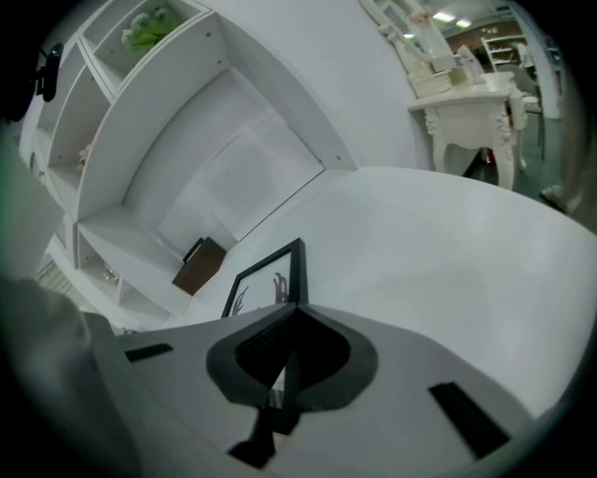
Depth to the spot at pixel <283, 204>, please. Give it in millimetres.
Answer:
459 mm
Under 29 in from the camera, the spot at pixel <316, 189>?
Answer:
Yes
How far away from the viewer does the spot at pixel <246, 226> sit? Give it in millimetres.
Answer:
481 mm
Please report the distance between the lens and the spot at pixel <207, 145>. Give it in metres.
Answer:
0.376 m
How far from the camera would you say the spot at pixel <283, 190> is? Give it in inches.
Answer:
18.0 in
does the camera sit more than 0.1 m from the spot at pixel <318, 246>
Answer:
Yes
